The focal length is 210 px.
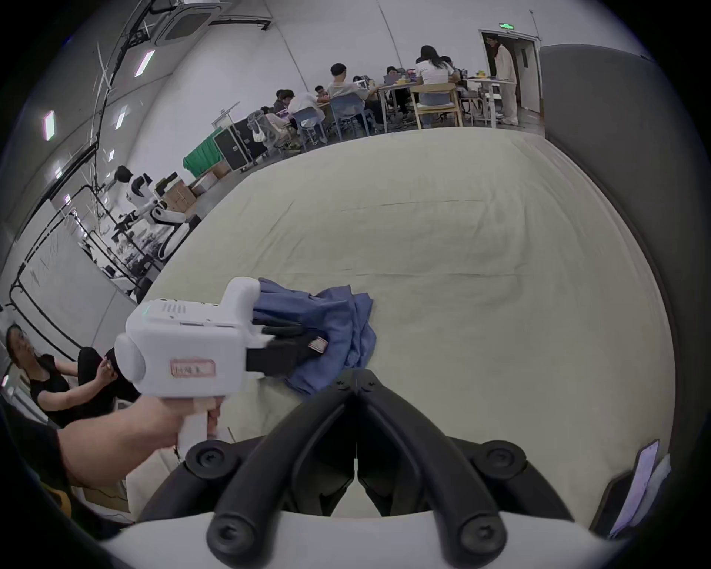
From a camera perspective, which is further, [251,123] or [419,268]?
[251,123]

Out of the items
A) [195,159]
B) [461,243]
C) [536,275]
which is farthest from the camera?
[195,159]

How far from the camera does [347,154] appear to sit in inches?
34.31

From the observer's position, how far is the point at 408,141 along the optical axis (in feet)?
2.59

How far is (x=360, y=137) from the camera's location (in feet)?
9.72

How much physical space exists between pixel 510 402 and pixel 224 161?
337.00 inches

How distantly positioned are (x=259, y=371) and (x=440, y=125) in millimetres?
3605

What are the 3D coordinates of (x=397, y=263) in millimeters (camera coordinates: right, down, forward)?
(77, -40, 375)

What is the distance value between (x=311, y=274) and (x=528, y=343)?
0.40 metres

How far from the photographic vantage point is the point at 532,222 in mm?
328

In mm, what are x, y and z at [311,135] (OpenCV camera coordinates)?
(-806, -2758, 3201)

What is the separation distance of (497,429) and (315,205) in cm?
67.4

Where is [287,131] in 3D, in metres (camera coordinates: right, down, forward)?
(-1.224, -2.753, 3.007)

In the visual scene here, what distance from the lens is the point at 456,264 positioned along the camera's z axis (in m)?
0.33

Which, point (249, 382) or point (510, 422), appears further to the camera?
point (249, 382)

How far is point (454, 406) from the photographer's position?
21.1 cm

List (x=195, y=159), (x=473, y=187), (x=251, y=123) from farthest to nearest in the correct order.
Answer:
(x=195, y=159) > (x=251, y=123) > (x=473, y=187)

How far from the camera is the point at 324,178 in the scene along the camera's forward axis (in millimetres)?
747

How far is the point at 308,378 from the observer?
0.26 m

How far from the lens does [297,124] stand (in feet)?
9.01

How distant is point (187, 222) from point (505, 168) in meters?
2.99

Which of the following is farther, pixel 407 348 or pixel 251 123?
pixel 251 123

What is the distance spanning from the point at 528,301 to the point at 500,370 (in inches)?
4.77
